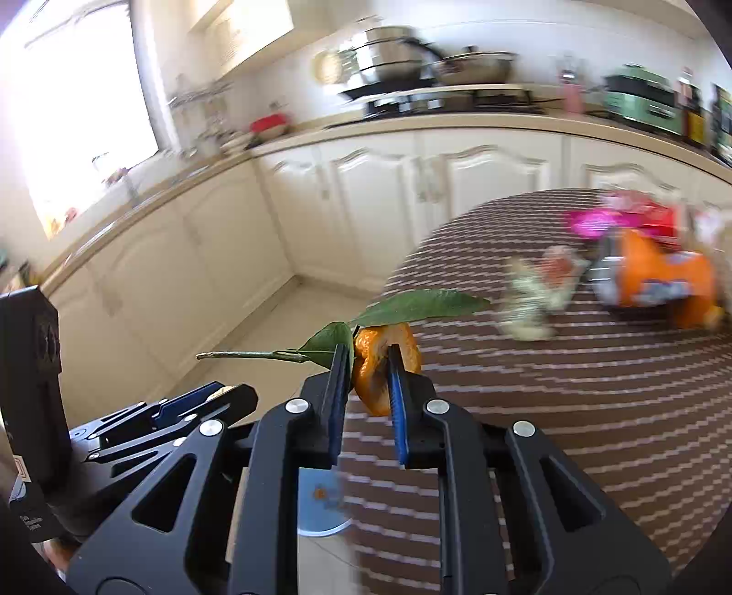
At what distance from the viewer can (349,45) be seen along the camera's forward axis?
1.105 m

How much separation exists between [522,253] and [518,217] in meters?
0.082

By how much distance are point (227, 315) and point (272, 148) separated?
797 millimetres

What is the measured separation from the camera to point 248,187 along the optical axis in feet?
3.907

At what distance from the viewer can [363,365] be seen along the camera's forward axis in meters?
0.108

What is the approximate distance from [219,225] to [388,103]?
2.867 ft

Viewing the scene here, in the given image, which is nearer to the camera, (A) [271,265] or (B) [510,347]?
(B) [510,347]

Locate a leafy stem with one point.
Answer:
[256,355]

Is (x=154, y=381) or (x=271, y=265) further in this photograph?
(x=271, y=265)

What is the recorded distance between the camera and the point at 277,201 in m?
1.270

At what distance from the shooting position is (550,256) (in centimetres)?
21.6

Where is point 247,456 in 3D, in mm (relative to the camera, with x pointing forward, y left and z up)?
(63, 34, -49)

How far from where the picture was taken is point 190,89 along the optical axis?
3.878 feet

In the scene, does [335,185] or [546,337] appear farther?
[335,185]

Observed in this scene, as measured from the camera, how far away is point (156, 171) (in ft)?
3.937

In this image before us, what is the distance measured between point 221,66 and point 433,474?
6.756 ft

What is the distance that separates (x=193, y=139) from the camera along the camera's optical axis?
133.3cm

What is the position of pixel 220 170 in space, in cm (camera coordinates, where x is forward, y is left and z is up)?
(104.2, 64.4, 48.6)
